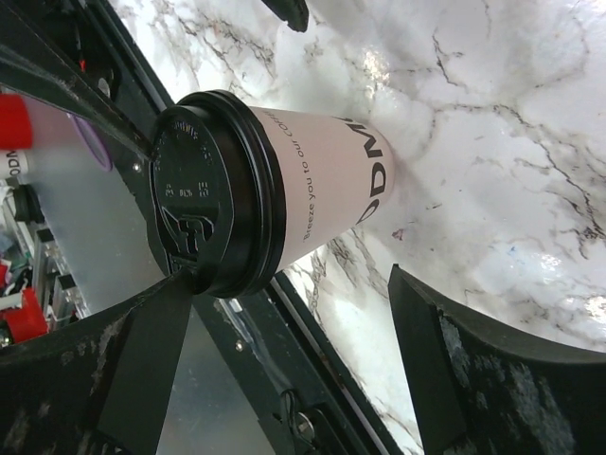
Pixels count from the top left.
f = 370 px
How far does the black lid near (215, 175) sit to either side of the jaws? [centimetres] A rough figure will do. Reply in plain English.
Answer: Seen from the wrist camera, the black lid near (215, 175) is offset from the fingertips by 3 centimetres left.
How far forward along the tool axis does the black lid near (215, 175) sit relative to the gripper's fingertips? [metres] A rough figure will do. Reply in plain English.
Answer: Depth-wise, along the approach, the black lid near (215, 175) lies in front of the fingers by 0.02 metres.
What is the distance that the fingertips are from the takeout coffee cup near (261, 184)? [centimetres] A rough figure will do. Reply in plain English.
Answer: Distance from the claw tips to the takeout coffee cup near (261, 184) is estimated at 4 centimetres.
